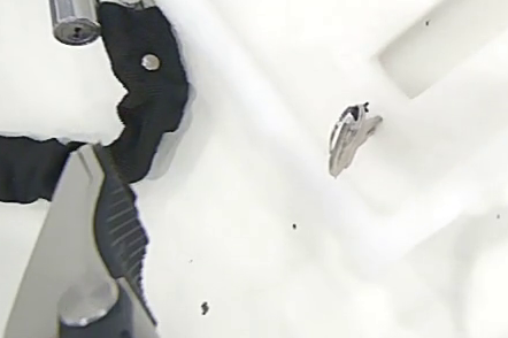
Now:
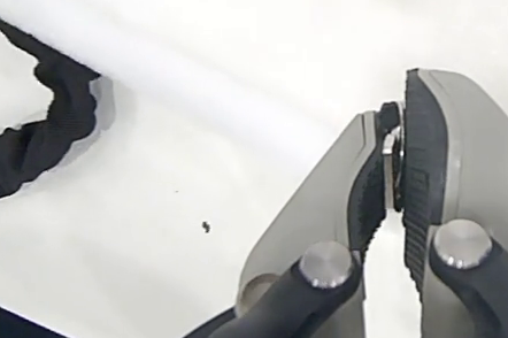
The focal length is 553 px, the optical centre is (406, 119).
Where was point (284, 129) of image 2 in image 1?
[330, 237]
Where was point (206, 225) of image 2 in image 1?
[205, 307]
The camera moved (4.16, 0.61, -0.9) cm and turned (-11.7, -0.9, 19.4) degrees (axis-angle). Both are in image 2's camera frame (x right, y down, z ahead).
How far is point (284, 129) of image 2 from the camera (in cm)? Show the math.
Same point in image 1: (330, 237)
Lens distortion: small
With the camera's turn undone = (330, 237) rotated by (11.7, 0.9, -19.4) degrees = (364, 141)
Disparity in x = 364 - 284 = 80 px
Pixels from centre = 364 - 406 = -42 px
Depth = (focal length * move right - pixels from centre * move ahead) / disparity = (553 * 4.16 - (-42) * (-0.9)) / 80 = (2300.48 - 37.8) / 80 = 2262.68 / 80 = 28.3 cm
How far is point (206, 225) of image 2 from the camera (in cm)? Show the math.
Same point in image 1: (205, 307)
Lens distortion: small
With the camera's turn undone = (205, 307) rotated by (11.7, 0.9, -19.4) degrees = (277, 239)
Disparity in x = 277 - 206 = 71 px
Pixels from centre = 277 - 406 = -129 px
Depth = (focal length * move right - pixels from centre * move ahead) / disparity = (553 * 4.16 - (-129) * (-0.9)) / 71 = (2300.48 - 116.1) / 71 = 2184.38 / 71 = 30.8 cm
